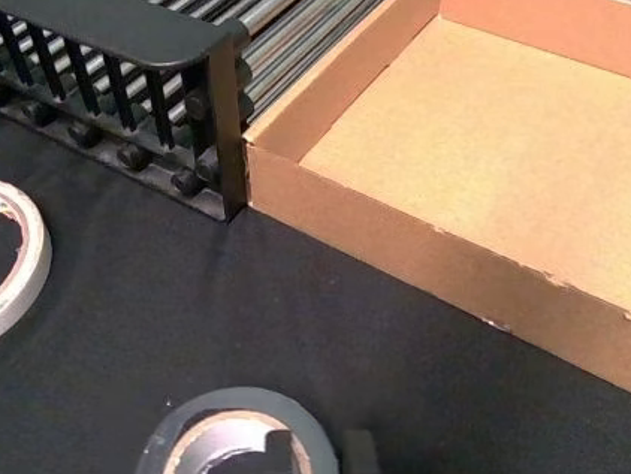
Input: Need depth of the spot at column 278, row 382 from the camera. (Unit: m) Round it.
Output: 0.21 m.
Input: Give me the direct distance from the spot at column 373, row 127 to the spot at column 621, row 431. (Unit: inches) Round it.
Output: 7 in.
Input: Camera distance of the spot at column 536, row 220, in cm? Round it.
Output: 26 cm.
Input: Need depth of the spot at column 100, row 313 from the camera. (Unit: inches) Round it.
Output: 9 in.
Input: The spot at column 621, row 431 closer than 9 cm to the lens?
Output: No.
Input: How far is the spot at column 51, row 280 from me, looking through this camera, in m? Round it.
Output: 0.24 m.
